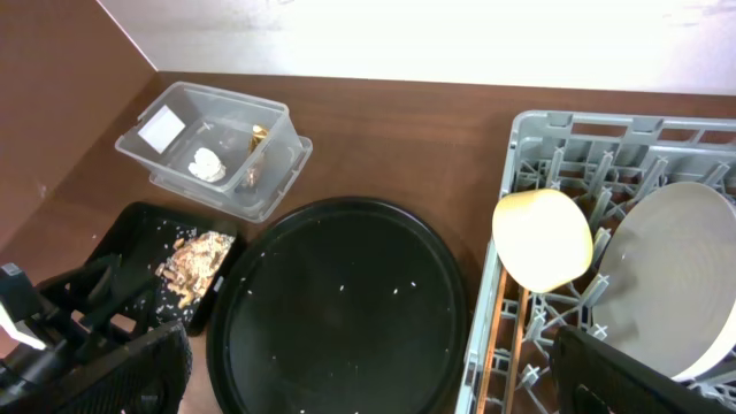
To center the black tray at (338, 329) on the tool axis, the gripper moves 4 cm left and 29 cm down.
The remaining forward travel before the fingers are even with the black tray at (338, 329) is 32 cm.
